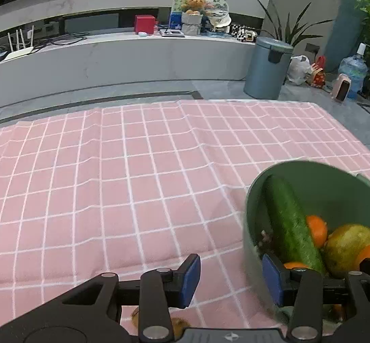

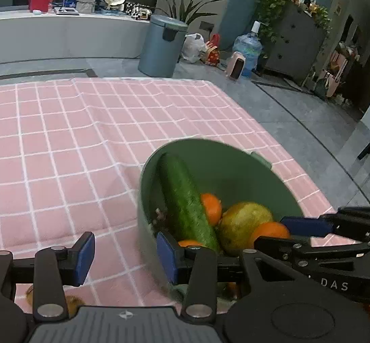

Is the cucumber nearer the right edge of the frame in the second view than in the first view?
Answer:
no
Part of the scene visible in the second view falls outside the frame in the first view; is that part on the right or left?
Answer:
right
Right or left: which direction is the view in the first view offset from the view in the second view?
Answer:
left
